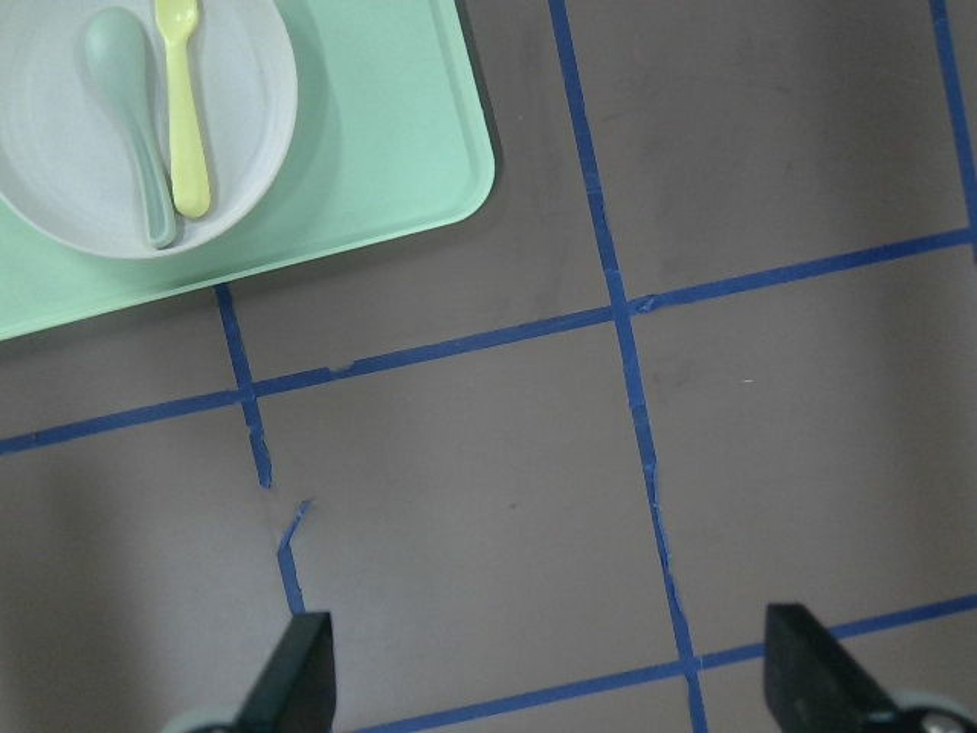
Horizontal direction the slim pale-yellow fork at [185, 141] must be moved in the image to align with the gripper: right.
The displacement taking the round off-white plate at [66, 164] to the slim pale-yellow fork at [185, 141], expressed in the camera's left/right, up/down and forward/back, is 7.8 centimeters to the right, 1.1 centimeters up and 0.9 centimeters back.
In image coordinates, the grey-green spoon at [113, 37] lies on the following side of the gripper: left.
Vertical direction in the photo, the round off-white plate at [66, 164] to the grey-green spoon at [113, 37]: up.
